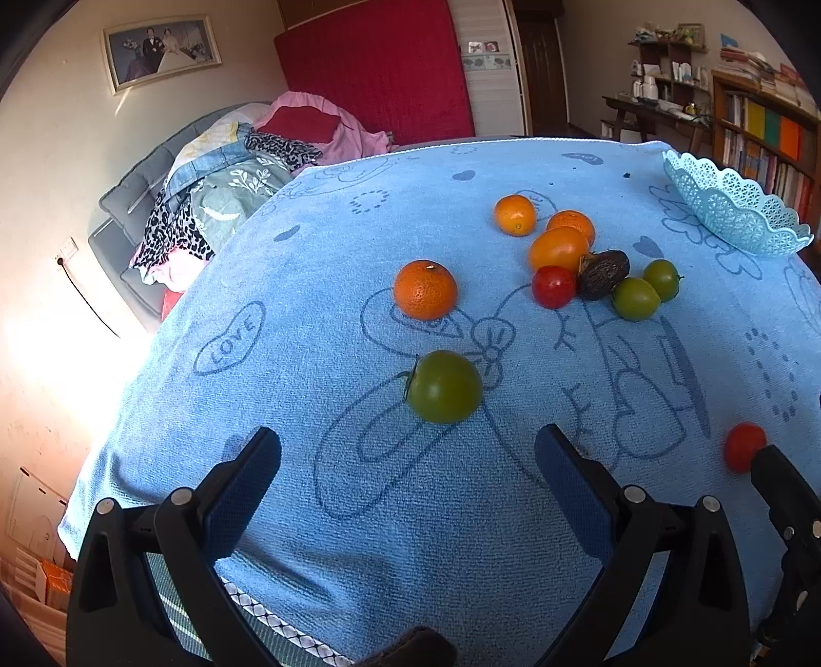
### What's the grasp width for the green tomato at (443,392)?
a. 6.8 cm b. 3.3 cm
b

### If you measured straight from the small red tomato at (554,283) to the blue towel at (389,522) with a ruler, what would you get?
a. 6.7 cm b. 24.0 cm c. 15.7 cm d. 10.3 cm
c

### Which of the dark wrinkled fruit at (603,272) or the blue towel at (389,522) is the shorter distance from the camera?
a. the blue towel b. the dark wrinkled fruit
a

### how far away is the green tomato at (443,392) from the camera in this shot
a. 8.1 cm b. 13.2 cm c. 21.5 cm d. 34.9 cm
b

